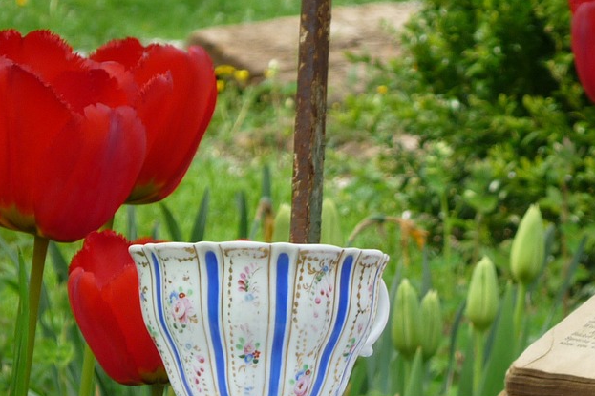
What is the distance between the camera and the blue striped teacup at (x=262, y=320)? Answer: 25.9 inches, roughly.
